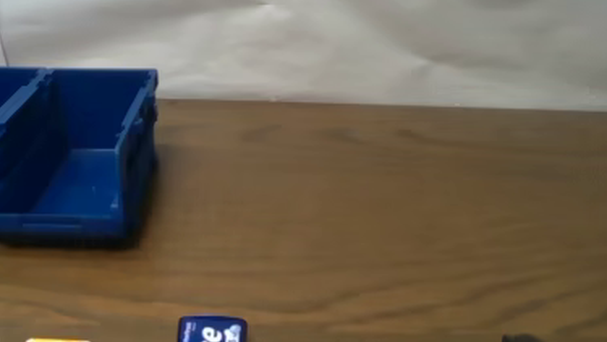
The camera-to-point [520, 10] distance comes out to 579 millimetres.
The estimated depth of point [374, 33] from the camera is 575 millimetres.
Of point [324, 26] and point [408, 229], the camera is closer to point [408, 229].
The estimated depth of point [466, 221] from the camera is 437 millimetres.
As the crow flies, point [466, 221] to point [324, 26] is 256 millimetres.
